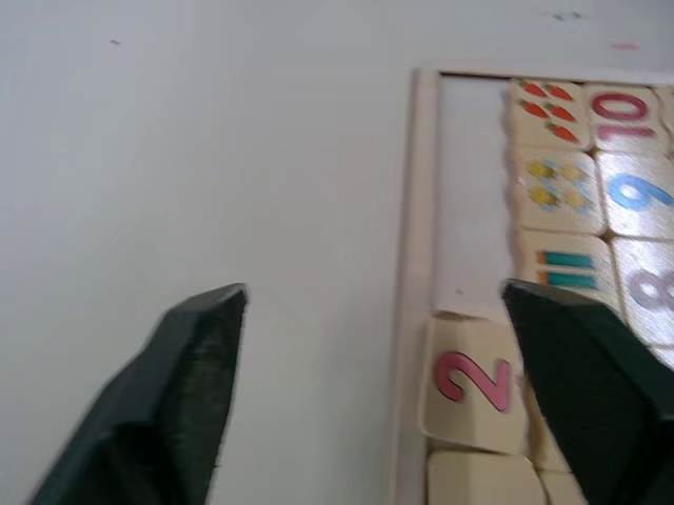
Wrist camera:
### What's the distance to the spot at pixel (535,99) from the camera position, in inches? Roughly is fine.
6 inches

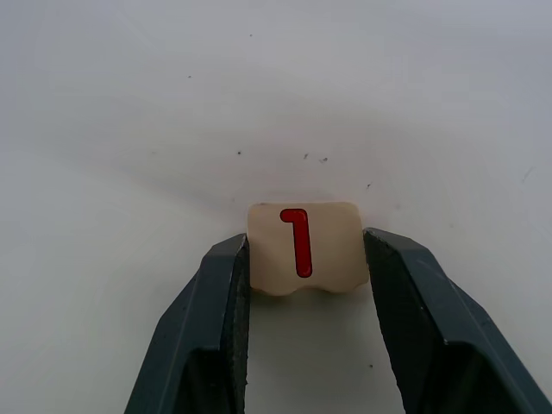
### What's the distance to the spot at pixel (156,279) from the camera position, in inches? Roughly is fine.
4 inches

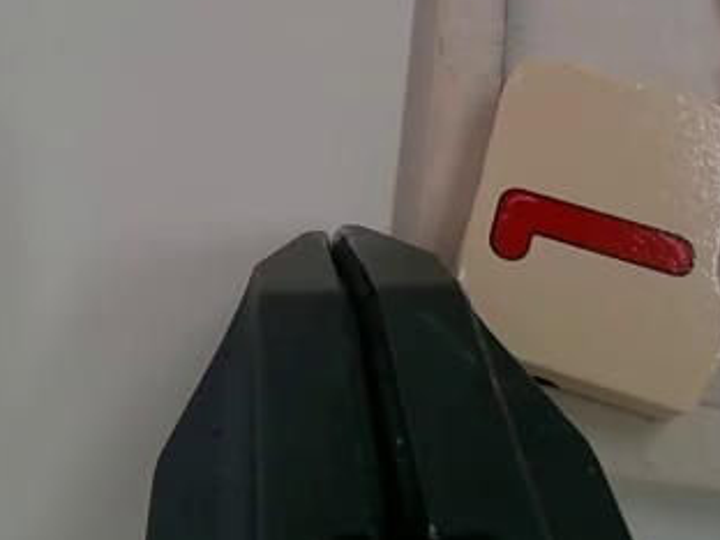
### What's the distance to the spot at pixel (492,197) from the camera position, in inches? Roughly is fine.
4 inches

